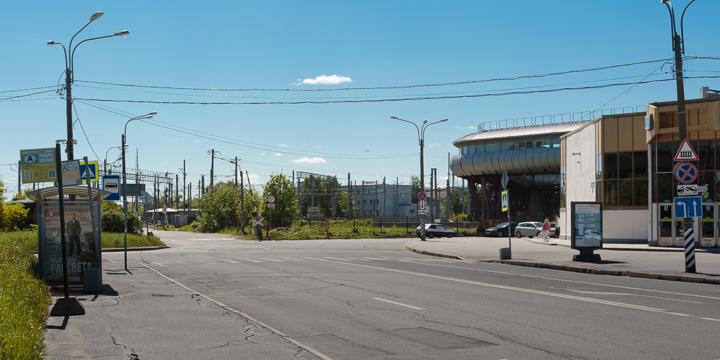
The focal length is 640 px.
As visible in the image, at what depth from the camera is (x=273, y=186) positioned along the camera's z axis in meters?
71.3

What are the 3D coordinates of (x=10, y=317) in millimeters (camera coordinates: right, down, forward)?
(-4018, 1582, 7438)

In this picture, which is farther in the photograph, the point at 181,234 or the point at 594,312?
the point at 181,234

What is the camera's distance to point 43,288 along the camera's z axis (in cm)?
1249

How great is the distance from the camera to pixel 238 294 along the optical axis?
14.5m

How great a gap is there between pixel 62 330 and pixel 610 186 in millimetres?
32854

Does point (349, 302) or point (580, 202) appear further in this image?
point (580, 202)

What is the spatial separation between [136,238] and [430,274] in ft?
81.7

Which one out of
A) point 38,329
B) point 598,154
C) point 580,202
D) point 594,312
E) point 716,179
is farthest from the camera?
point 598,154

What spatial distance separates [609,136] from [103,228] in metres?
31.8

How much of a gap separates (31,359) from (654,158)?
3173 centimetres

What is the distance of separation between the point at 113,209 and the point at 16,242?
21.1 meters

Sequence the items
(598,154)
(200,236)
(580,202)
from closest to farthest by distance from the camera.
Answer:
1. (580,202)
2. (598,154)
3. (200,236)

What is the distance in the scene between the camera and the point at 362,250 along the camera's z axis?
33672 mm

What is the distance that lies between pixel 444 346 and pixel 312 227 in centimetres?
6035

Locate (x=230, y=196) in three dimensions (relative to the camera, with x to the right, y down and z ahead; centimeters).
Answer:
(-1494, 185, 7416)

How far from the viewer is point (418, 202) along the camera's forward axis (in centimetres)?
4867

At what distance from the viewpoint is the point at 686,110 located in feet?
98.5

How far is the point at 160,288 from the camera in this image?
16.0 m

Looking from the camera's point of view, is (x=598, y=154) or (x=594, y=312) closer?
(x=594, y=312)

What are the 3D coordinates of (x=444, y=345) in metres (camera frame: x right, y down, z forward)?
(1.11, 2.17, 8.42)

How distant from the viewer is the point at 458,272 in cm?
2032

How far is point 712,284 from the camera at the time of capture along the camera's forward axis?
1680 cm
